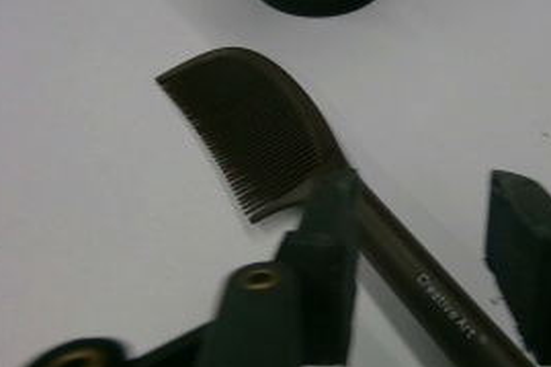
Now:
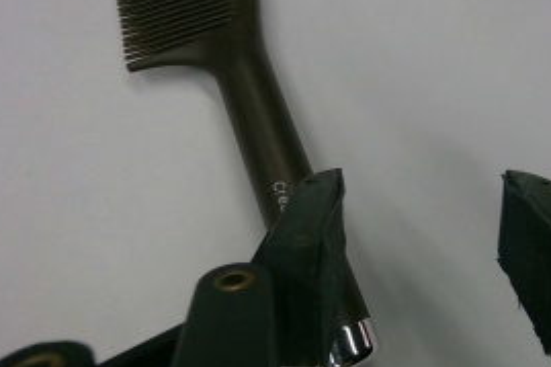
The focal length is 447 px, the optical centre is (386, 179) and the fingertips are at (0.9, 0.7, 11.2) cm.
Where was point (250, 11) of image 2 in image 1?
[335, 150]
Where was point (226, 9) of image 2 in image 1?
[314, 152]
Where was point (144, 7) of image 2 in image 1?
[251, 166]
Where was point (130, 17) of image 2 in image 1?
[241, 177]
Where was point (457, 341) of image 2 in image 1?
out of view
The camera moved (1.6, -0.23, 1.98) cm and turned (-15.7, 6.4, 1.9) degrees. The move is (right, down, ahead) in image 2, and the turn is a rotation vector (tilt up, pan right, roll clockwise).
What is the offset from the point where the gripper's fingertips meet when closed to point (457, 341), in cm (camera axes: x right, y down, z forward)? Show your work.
In image 1: out of view, so can't triangulate
Estimated depth ≈ 13.7 cm
Right of the camera = (x - centre x) · depth / focal length = (457 - 386) · 13.7 / 447 = 2.2 cm
Down from the camera = (y - centre y) · depth / focal length = (341 - 179) · 13.7 / 447 = 5.0 cm
From the fingertips = (right, down, depth) - fingertips = (2.2, 5.0, 13.7) - (0.9, 0.7, 11.2) = (1.3, 4.3, 2.5) cm
Would the fingertips close on that exact spot? no
